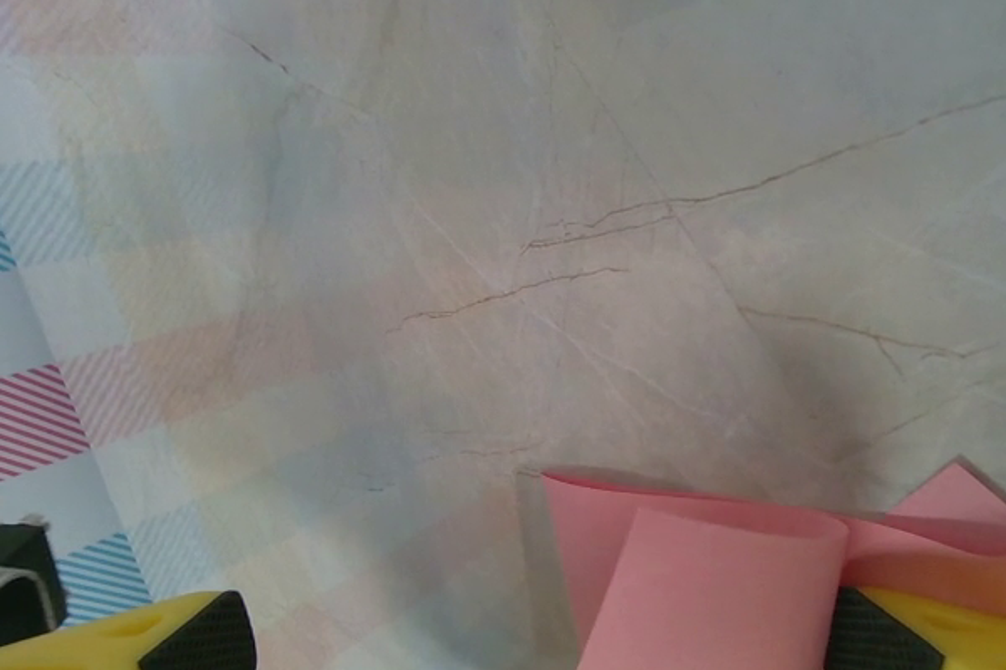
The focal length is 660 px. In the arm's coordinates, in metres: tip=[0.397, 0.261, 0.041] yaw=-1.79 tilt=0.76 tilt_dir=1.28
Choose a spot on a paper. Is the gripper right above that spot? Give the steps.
Paper: pixel (701, 597)
Spot straight below the gripper: (625, 554)
Offset right in the image ≈ 0.015 m
Offset up in the image ≈ 0.001 m
Image right, in the arm's axes = (cos(yaw), sin(yaw)) = (cos(-1.79), sin(-1.79)) = (-0.217, -0.976)
Image up, in the arm's axes = (-sin(yaw), cos(yaw)) = (0.976, -0.217)
Move = offset right × image right + offset up × image up = 0.015 × (-0.217, -0.976) + 0.001 × (0.976, -0.217) = (-0.002, -0.015) m
Target = tip + move = (0.397, 0.261) + (-0.002, -0.015) = (0.395, 0.246) m
Distance to move = √((-0.002)² + (-0.015)²) = 0.015 m
Lined up (within 0.02 m)? 0.015 < 0.02, so yes
